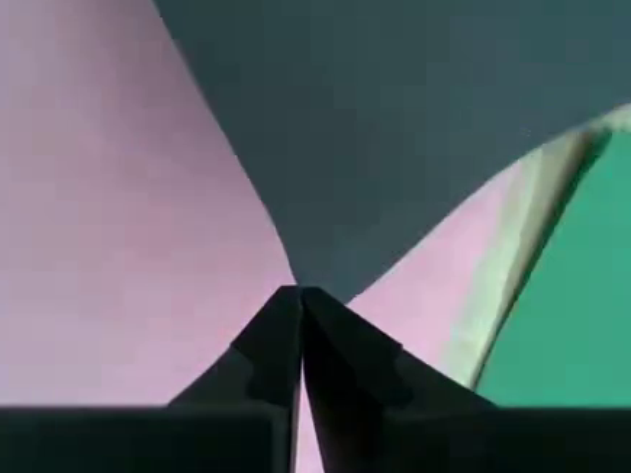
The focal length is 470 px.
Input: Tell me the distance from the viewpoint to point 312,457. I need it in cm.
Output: 22.4cm
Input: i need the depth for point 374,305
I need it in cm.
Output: 22.0cm
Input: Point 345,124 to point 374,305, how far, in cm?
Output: 8.4cm
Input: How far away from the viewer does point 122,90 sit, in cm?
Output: 14.4cm
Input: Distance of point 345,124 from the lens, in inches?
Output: 7.3in
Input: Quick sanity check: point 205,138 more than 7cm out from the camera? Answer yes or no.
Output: Yes
